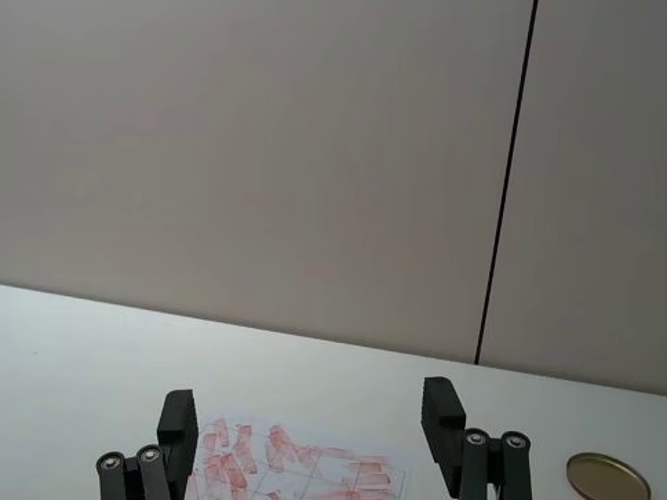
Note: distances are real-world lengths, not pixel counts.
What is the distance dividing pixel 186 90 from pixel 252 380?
0.342 metres

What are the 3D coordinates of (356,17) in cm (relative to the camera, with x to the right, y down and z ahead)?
(2.2, -23.4, 55.2)

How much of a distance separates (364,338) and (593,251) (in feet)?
0.898

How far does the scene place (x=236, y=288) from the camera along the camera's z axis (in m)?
0.703

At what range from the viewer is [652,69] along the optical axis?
50.7 cm

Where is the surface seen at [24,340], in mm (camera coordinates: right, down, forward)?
(-381, 112, 638)

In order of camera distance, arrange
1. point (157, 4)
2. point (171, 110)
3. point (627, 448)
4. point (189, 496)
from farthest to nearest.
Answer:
point (171, 110) → point (157, 4) → point (627, 448) → point (189, 496)

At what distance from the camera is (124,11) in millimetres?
606

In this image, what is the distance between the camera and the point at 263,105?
1.992 feet

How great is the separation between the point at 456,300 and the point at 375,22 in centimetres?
31.4

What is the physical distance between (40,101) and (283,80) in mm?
332

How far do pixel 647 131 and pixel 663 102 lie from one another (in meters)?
0.027

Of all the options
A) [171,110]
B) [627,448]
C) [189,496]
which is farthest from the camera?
[171,110]

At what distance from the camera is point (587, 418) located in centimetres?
56.6

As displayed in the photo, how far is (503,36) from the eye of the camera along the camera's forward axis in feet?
1.727

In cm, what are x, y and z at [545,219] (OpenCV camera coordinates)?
(21.8, -3.1, 57.7)

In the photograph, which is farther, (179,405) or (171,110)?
(171,110)

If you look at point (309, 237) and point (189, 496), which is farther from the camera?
point (309, 237)

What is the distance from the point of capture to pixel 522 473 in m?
0.136

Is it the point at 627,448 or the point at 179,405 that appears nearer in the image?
the point at 179,405

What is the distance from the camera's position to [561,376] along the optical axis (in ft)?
2.078

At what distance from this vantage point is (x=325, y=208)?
0.633 metres

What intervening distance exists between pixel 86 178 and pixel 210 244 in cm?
19.2
